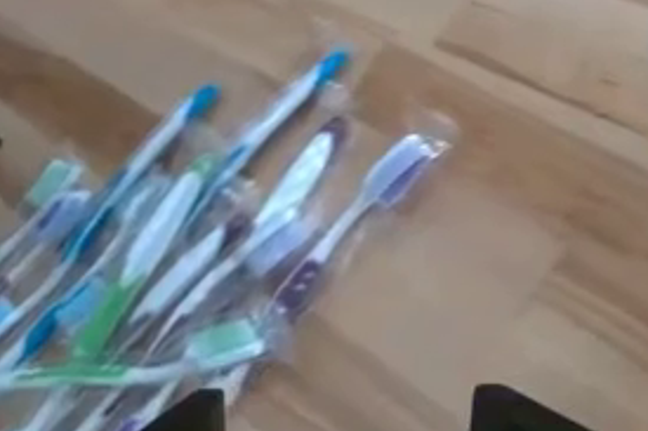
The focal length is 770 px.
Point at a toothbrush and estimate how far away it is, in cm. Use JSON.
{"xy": [302, 90], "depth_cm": 34.4}
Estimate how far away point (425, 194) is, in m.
0.308
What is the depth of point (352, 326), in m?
0.307
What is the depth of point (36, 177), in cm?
41.8
